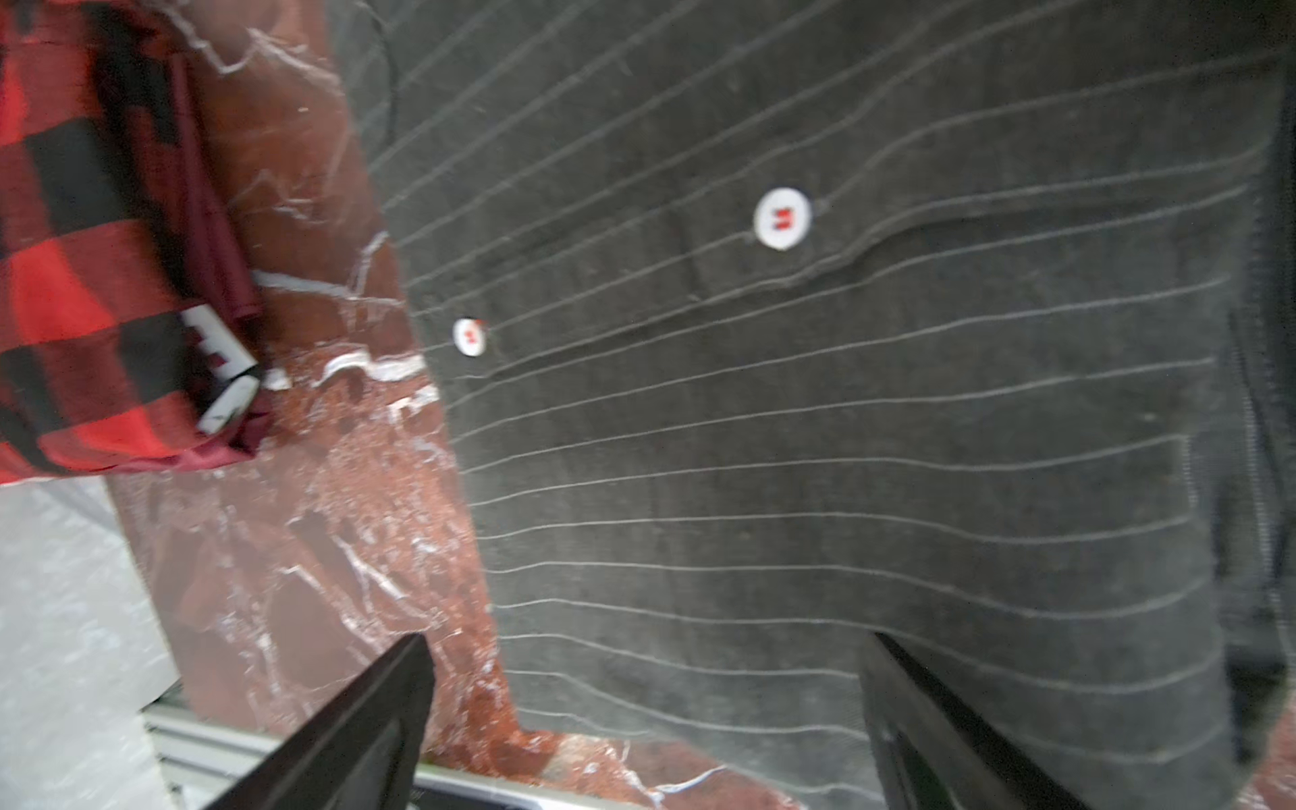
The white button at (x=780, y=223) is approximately 1.3 cm in width.
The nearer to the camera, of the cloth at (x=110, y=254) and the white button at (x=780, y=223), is the white button.
